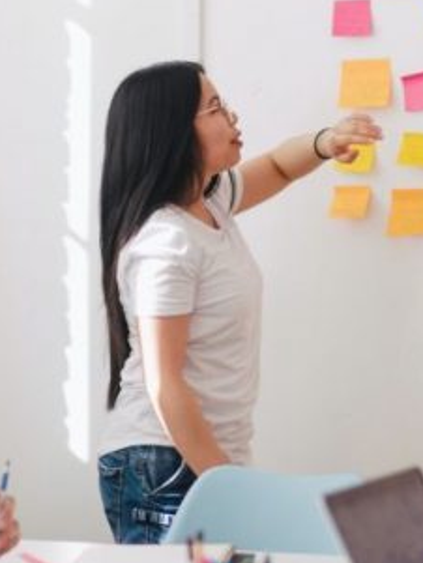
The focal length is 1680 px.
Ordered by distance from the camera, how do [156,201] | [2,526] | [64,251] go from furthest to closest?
[64,251]
[156,201]
[2,526]

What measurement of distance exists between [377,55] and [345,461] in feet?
2.93

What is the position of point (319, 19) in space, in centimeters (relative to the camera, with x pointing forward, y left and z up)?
(373, -24, 58)

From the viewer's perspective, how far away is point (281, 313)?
3760 millimetres

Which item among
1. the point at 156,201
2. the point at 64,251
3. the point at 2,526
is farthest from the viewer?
the point at 64,251

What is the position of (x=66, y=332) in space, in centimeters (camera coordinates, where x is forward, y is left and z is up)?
(391, 34, -12)

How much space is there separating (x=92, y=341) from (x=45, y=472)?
0.34 metres

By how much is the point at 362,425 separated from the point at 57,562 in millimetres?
1401

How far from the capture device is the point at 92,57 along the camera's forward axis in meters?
3.88

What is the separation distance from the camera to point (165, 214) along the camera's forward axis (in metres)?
3.28

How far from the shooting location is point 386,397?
3.69 metres

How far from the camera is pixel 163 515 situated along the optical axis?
325 centimetres

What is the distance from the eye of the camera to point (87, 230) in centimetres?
389

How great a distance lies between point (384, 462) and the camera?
12.1ft

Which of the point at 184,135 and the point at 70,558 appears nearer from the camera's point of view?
the point at 70,558

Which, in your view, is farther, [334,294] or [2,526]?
[334,294]

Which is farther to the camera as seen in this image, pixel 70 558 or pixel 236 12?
pixel 236 12

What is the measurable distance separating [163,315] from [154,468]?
12.4 inches

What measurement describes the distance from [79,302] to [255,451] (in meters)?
0.54

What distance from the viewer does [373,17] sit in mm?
3680

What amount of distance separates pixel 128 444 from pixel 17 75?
3.53ft

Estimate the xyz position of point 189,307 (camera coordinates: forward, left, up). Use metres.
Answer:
(3.19, 0.04, -0.05)

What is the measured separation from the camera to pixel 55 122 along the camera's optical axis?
3.92 meters
